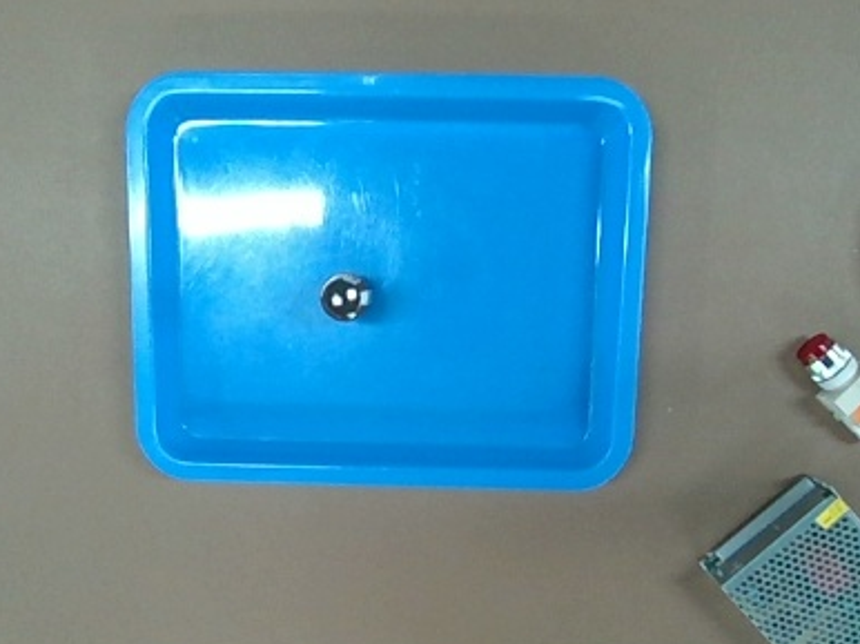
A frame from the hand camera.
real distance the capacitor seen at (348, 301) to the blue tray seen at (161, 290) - 13.4 cm
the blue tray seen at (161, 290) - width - 33.5 cm
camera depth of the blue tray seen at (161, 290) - 57.8 cm
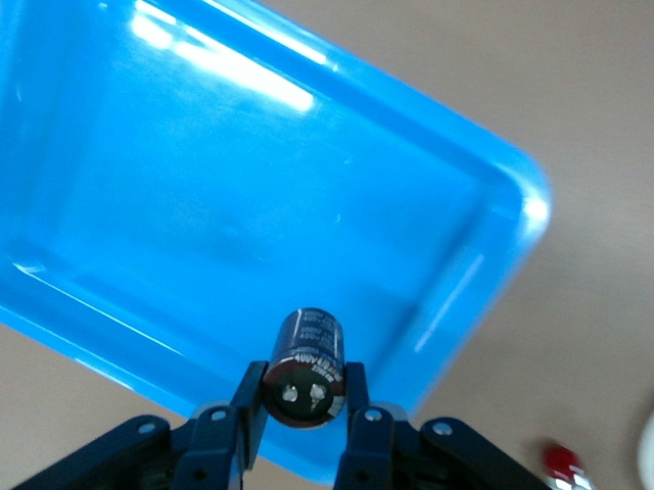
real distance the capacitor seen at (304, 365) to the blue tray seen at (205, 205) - 16.9 cm
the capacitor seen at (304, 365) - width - 2.8 cm
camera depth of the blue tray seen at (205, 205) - 27.2 cm
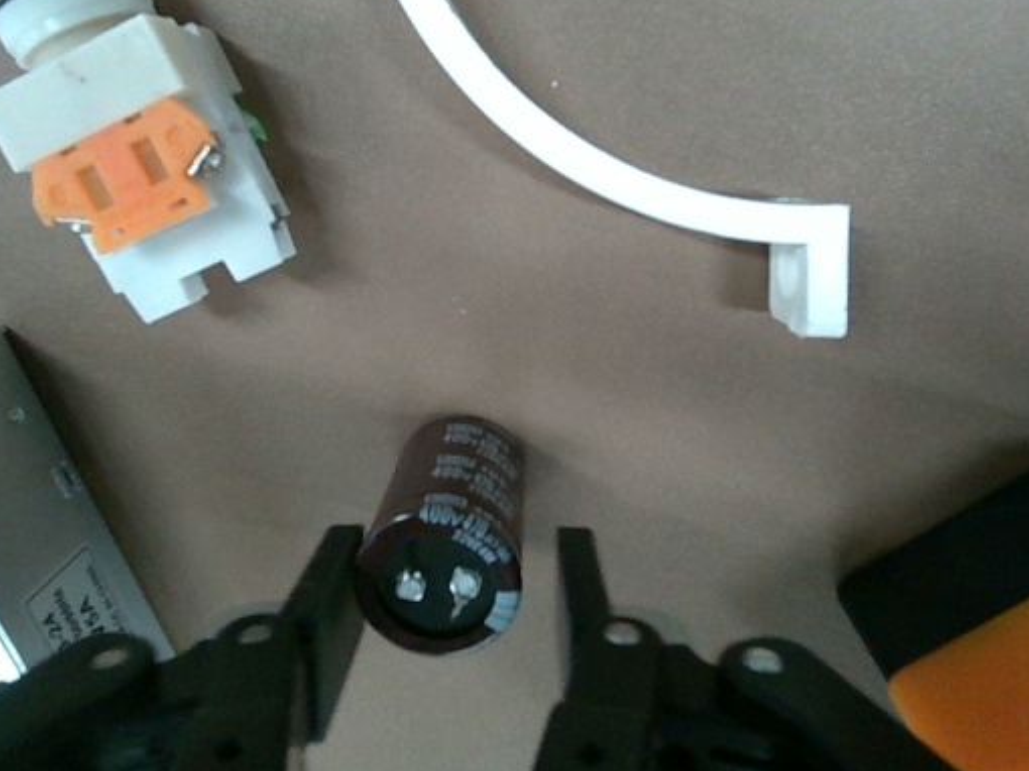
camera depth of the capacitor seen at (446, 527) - 13.1 cm
